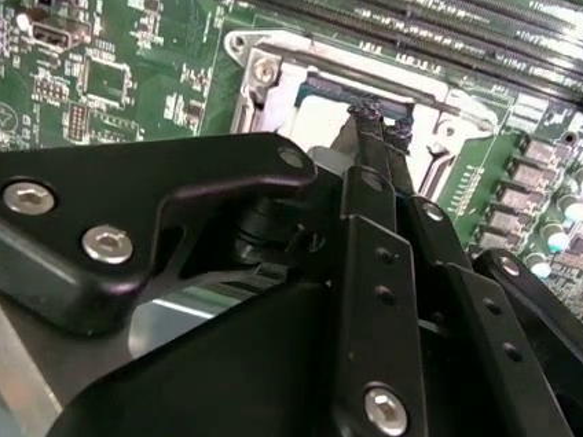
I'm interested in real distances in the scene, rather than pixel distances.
the spot at pixel (37,352) ↔ the spot at pixel (109,239) distance:
0.016 m
the spot at pixel (176,122) farther than the spot at pixel (109,239) by:
0.138 m
depth at the spot at pixel (304,83):
0.191 m
depth at the spot at pixel (245,227):
0.107 m
the spot at pixel (310,410) distance from lens:
0.068 m
measured depth of the spot at pixel (543,392):
0.077 m
